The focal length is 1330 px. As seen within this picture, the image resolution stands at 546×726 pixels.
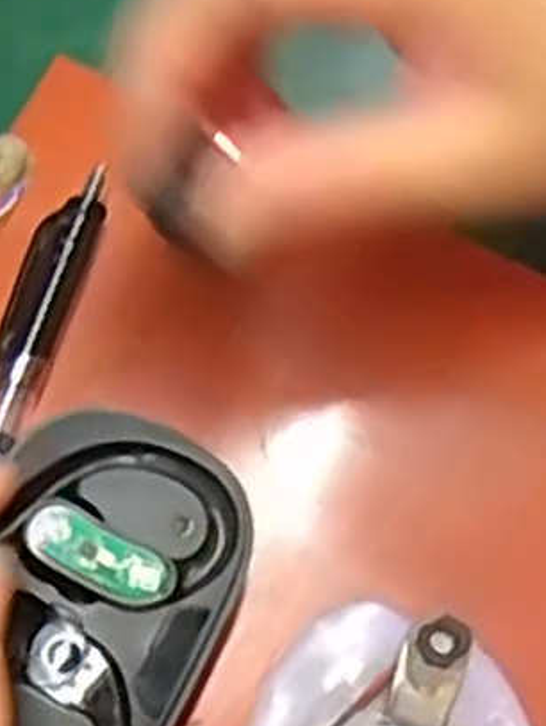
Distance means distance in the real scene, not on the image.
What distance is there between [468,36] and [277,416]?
147mm

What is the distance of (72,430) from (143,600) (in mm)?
41

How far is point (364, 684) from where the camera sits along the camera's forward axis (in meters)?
0.302

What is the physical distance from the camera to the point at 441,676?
291mm

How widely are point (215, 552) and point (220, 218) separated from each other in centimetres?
7.8

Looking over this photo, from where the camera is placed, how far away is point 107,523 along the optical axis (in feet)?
0.938

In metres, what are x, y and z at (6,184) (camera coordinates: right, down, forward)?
(-0.068, -0.046, 0.339)

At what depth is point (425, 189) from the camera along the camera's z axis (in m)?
0.260

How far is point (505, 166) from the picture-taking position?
0.867 ft

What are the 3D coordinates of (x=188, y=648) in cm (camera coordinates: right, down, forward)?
(-1.8, 6.0, 28.2)

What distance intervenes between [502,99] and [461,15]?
20 millimetres

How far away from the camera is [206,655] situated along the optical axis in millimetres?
283

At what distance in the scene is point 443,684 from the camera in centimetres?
29.1

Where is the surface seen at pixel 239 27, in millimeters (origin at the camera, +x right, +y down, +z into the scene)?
(-6, -60, 239)

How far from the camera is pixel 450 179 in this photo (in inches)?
10.27

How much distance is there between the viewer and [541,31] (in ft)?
0.853
